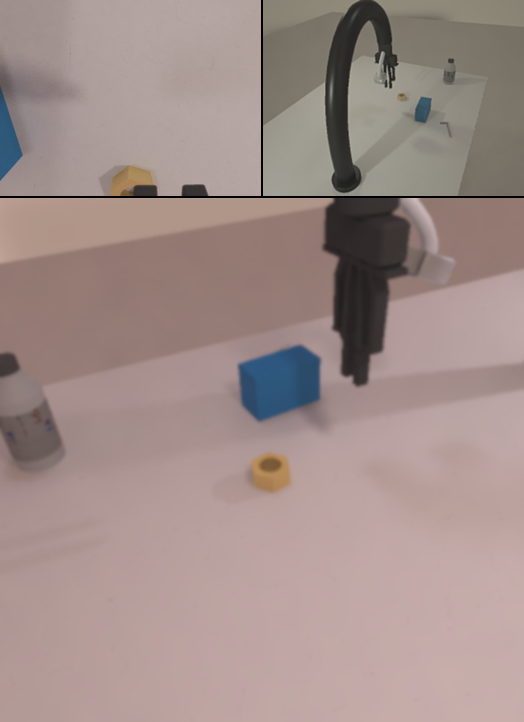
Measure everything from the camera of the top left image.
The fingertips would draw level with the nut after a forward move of 9 cm.
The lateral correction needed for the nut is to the left.
